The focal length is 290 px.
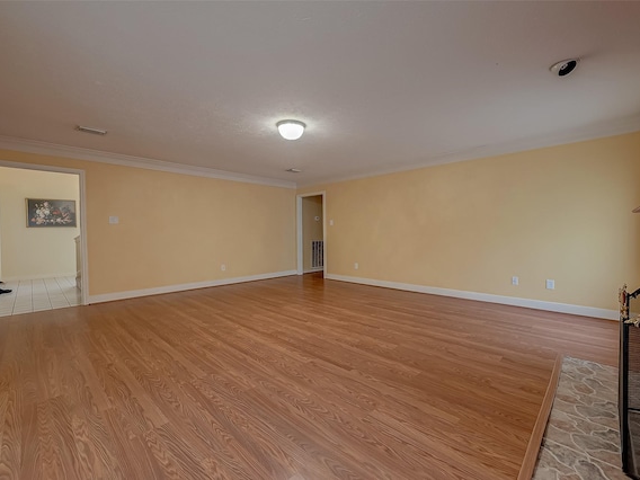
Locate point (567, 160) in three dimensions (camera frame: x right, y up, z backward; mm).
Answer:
(3135, 1006, -3678)

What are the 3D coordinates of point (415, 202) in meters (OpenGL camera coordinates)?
(1.69, 0.67, -5.17)

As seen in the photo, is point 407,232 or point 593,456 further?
point 407,232

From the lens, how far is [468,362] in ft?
7.81

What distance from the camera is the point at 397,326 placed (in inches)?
130

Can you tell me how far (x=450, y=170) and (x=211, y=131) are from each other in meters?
3.61

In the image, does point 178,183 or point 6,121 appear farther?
point 178,183

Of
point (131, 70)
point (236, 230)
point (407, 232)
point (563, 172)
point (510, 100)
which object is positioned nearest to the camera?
point (131, 70)

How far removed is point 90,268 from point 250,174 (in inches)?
126

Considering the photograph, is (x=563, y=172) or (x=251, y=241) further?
(x=251, y=241)

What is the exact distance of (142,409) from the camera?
1798mm

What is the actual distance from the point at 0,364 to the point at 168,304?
2.00 meters

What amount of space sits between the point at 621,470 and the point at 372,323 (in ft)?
7.34

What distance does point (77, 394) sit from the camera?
198 centimetres

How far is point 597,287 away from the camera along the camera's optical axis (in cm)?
350

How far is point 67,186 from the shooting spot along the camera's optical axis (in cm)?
732

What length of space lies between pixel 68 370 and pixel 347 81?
3.21 metres

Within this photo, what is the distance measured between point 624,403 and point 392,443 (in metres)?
1.13

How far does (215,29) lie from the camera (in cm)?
178

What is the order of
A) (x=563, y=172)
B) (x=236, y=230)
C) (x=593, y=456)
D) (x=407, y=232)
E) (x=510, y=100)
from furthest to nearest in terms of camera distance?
(x=236, y=230) → (x=407, y=232) → (x=563, y=172) → (x=510, y=100) → (x=593, y=456)

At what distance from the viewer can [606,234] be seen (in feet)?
11.3

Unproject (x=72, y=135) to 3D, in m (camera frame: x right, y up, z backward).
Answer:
(-3.10, 1.31, -3.72)

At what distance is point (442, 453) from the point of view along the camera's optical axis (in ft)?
4.65
